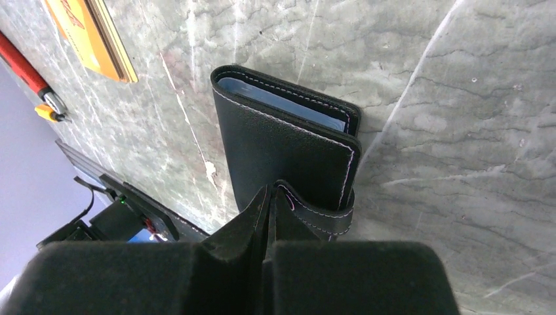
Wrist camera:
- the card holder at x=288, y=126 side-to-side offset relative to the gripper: 0.3 inches right
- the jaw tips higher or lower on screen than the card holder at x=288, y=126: lower
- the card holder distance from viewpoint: 4.7 inches
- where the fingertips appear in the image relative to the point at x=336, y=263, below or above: above
